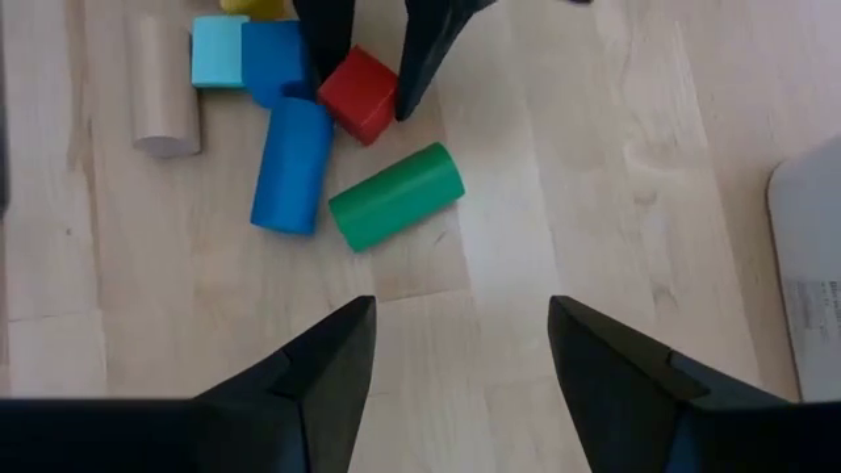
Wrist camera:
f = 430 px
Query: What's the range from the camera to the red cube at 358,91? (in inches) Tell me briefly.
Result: 8.0 inches or so.
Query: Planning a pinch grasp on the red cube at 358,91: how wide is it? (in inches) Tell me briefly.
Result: That'd be about 1.4 inches.
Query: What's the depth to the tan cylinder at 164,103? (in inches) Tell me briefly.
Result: Roughly 7.9 inches.
